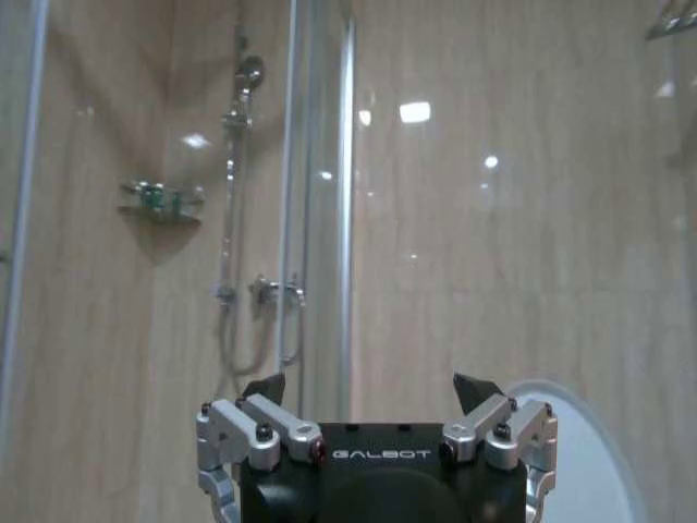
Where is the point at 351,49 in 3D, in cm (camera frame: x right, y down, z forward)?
(0.1, -64.5, 139.7)

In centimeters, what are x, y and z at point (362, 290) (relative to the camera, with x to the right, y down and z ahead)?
(4.1, 6.4, 131.1)

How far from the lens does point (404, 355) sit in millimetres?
1249

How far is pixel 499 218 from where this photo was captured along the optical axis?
4.036 feet

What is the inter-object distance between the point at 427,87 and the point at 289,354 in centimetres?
92.0

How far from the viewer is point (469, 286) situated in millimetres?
1227

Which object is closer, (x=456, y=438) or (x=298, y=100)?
(x=456, y=438)

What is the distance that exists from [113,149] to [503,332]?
1489mm

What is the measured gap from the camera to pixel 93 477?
4.007 ft

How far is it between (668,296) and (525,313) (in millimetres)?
413

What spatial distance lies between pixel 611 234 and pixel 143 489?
1856 millimetres

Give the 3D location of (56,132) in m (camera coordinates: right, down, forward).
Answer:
(-0.937, -0.321, 1.121)

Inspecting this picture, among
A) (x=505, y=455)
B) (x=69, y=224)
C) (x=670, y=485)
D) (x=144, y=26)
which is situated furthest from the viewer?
(x=144, y=26)

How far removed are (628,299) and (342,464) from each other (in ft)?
4.347

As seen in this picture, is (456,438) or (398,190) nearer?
(456,438)

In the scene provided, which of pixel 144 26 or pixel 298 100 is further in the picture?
pixel 144 26

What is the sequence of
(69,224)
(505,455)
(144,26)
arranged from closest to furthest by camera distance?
(505,455), (69,224), (144,26)

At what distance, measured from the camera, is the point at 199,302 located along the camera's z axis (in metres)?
1.448

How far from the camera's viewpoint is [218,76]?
5.098ft

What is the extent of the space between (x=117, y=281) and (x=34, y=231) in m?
0.331

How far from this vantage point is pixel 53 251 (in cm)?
110.7

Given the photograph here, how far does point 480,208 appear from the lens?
1.248 meters

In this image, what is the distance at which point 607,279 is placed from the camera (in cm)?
113.2
